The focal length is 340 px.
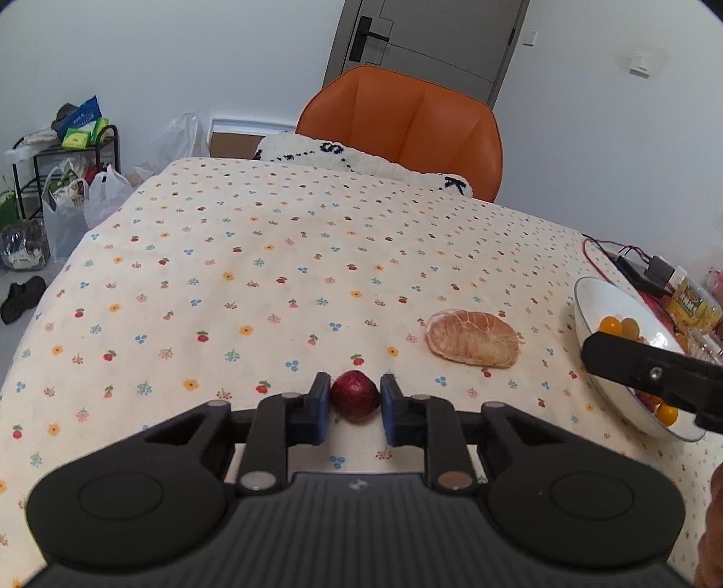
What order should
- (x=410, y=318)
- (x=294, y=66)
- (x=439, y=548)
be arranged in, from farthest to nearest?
(x=294, y=66)
(x=410, y=318)
(x=439, y=548)

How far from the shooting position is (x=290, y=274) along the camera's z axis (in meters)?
0.234

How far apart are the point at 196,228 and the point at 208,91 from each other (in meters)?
1.431

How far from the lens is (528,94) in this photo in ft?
3.964

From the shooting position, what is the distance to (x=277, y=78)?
125.3 centimetres

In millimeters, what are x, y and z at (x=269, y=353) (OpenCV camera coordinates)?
(-48, 27, 178)

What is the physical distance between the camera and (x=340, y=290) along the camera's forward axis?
23.4cm

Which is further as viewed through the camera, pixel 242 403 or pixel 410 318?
pixel 410 318

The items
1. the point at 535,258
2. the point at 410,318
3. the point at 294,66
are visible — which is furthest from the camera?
the point at 294,66

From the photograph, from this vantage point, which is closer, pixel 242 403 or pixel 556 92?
pixel 242 403

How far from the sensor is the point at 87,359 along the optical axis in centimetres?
13.7

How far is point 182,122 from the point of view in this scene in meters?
1.102

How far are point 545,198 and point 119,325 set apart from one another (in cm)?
144.4

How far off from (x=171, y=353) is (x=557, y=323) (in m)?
0.310

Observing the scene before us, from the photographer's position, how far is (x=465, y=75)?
135.1 cm

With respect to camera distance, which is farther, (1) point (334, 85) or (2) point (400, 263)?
(1) point (334, 85)

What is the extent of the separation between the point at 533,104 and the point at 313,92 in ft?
3.355

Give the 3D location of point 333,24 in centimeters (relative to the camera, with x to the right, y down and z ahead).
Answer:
(-10.5, -123.6, 111.4)

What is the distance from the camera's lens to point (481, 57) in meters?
1.283

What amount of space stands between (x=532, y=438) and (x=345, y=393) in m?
0.086

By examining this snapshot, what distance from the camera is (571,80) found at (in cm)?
94.7

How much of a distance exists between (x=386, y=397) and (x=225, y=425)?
6.5cm

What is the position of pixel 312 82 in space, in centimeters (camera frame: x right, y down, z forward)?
(-20.7, -101.0, 130.0)
